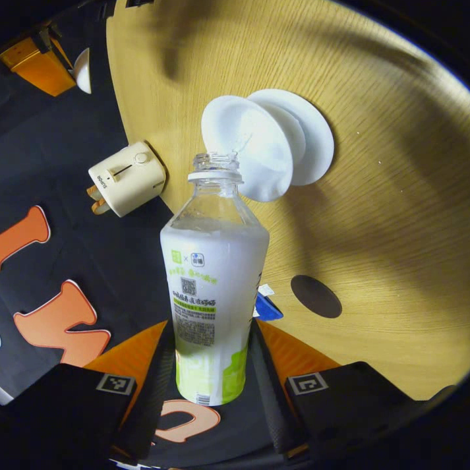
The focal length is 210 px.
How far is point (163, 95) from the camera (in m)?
0.219
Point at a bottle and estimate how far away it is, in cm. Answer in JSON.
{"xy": [213, 236], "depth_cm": 8.8}
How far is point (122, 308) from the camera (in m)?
0.485
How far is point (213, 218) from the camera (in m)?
0.097
